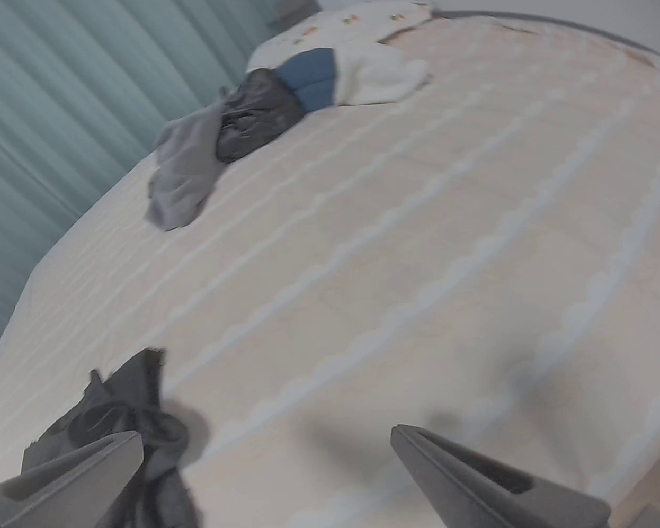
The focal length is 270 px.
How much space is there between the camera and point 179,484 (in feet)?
0.454

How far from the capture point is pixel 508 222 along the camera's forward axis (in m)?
0.198

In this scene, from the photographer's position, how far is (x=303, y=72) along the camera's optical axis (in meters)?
0.416

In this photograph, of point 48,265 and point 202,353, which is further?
point 48,265

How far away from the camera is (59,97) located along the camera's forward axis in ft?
2.761

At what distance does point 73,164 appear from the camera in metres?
1.052

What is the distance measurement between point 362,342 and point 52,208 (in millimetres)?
1898

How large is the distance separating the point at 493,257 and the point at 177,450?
0.850 feet

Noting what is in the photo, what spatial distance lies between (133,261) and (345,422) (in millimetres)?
423

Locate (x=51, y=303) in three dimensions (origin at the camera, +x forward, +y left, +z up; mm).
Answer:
(468, 706, -84)

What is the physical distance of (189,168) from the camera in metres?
0.382

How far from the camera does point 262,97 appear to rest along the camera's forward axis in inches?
16.49

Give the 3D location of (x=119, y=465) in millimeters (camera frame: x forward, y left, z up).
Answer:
(52, 60, -60)

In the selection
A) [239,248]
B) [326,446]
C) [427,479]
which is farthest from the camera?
[239,248]

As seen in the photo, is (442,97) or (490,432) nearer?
(490,432)

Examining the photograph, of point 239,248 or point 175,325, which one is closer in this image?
point 175,325

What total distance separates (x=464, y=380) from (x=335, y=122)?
38.6 cm

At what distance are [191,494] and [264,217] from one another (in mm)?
279

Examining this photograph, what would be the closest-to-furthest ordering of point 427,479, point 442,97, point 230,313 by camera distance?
point 427,479 < point 230,313 < point 442,97

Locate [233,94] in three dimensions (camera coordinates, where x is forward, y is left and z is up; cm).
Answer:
(43.9, 15.7, 31.3)

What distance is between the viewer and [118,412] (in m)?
0.151

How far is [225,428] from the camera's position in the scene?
0.536 ft

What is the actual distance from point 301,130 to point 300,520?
0.481 m
